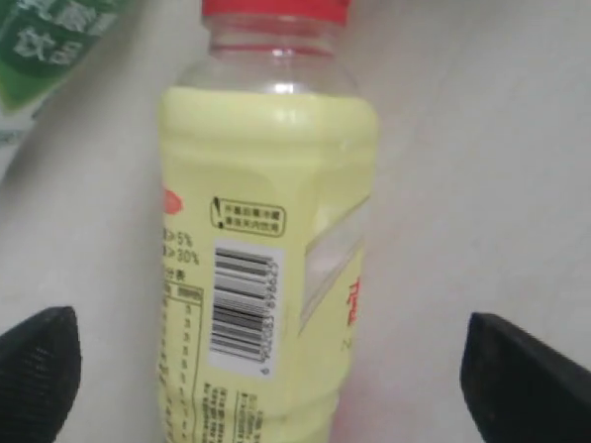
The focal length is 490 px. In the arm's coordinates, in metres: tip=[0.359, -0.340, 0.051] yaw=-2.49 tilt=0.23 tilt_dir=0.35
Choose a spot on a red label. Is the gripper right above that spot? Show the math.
Red label: pixel (173, 205)
Going straight down, the gripper lands at: (283, 334)
Gap right in the picture ≈ -0.031 m
Gap up in the picture ≈ 0.031 m
Picture right, in the arm's axes = (cos(yaw), sin(yaw)) = (cos(-2.49), sin(-2.49)) = (-0.795, -0.606)
Picture up, in the arm's axes = (-sin(yaw), cos(yaw)) = (0.606, -0.795)
Move = gap right * picture right + gap up * picture up = -0.031 * (-0.795, -0.606) + 0.031 * (0.606, -0.795) = (0.043, -0.006) m
Goal = tip + move = (0.359, -0.340) + (0.043, -0.006) = (0.402, -0.346) m
Length of the move = sqrt(0.043^2 + (-0.006)^2) = 0.043 m
Lined up (within 0.02 m)? 0.043 >= 0.02, so no
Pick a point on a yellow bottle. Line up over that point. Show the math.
Yellow bottle: pixel (268, 134)
Going straight down, the gripper lands at: (283, 334)
Gap right in the picture ≈ -0.005 m
Gap up in the picture ≈ 0.050 m
Picture right, in the arm's axes = (cos(yaw), sin(yaw)) = (cos(-2.49), sin(-2.49)) = (-0.795, -0.606)
Picture up, in the arm's axes = (-sin(yaw), cos(yaw)) = (0.606, -0.795)
Move = gap right * picture right + gap up * picture up = -0.005 * (-0.795, -0.606) + 0.050 * (0.606, -0.795) = (0.034, -0.037) m
Goal = tip + move = (0.359, -0.340) + (0.034, -0.037) = (0.393, -0.377) m
Length of the move = sqrt(0.034^2 + (-0.037)^2) = 0.050 m
Already lined up (within 0.02 m)? 0.050 >= 0.02, so no
